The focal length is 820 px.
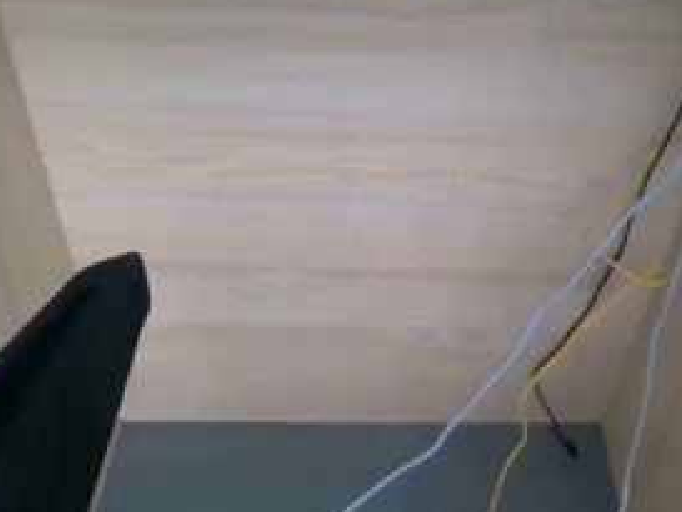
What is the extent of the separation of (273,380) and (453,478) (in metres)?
0.291

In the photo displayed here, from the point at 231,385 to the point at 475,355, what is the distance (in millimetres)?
348

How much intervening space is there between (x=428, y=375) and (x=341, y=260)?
24.8cm

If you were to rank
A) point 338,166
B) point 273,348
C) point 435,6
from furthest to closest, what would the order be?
1. point 273,348
2. point 338,166
3. point 435,6

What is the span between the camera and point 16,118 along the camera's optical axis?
904 mm

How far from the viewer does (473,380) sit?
3.948 ft

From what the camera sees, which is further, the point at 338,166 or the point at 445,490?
the point at 445,490

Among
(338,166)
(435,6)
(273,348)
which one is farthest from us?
(273,348)

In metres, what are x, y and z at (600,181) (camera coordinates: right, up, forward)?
(0.298, 0.083, 0.970)

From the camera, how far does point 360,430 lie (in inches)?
49.41

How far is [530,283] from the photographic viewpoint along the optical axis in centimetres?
107.8

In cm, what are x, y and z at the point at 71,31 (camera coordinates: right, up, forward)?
(-25.9, 21.5, 87.2)

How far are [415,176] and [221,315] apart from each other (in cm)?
33.1

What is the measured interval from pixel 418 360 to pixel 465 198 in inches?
11.26

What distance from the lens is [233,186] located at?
0.990 m

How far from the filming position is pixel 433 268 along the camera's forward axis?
1065 mm

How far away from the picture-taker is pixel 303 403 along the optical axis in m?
1.245

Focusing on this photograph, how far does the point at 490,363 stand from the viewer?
1182 mm

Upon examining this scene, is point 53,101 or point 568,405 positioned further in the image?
point 568,405

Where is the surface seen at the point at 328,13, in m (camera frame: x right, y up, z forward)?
(-0.010, 0.231, 0.852)

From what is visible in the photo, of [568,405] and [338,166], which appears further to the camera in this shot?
[568,405]

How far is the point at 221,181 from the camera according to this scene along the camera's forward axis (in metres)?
0.985

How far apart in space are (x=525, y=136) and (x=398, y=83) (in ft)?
0.504
